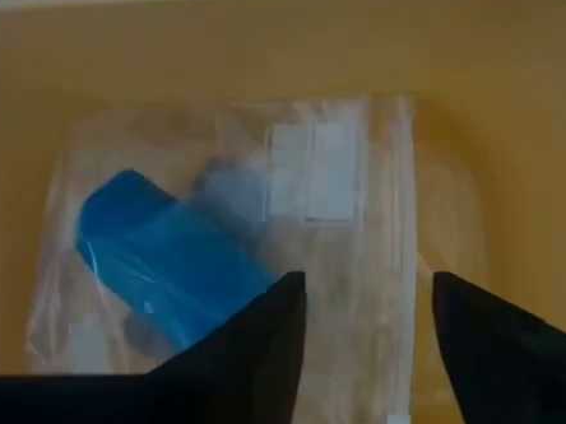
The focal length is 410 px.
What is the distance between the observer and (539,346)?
6.1 cm

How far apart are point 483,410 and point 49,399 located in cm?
7.0

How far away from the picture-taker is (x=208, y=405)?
46 millimetres

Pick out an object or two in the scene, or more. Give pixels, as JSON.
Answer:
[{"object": "bandage", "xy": [168, 262]}, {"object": "yellow tray", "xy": [301, 51]}]

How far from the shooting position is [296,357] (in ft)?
0.305

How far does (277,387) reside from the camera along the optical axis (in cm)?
7.6

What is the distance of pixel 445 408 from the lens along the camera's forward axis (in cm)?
21.7

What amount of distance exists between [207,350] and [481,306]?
0.052 meters

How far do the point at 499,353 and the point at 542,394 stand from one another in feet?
0.039

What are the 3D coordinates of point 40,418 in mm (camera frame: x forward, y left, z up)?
(38, 21, -18)

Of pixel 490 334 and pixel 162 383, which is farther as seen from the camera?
pixel 490 334

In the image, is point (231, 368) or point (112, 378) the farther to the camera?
point (231, 368)

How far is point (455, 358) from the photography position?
3.34 inches

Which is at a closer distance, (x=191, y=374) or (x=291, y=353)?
(x=191, y=374)

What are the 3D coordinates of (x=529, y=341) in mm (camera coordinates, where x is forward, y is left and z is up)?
(63, -40, -21)

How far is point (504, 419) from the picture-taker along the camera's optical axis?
0.214 ft

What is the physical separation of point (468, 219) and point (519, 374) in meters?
0.181

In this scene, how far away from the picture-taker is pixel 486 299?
3.16 inches
